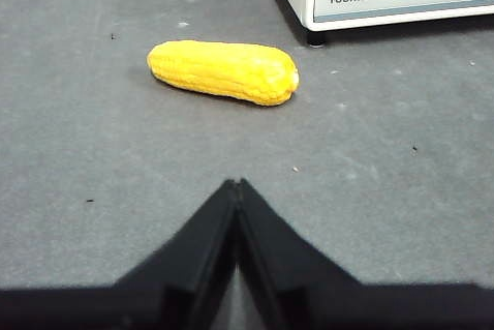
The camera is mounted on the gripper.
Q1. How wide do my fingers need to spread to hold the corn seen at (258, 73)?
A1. Maybe 4.1 centimetres.

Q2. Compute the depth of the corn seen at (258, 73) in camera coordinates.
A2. 35.1 centimetres from the camera.

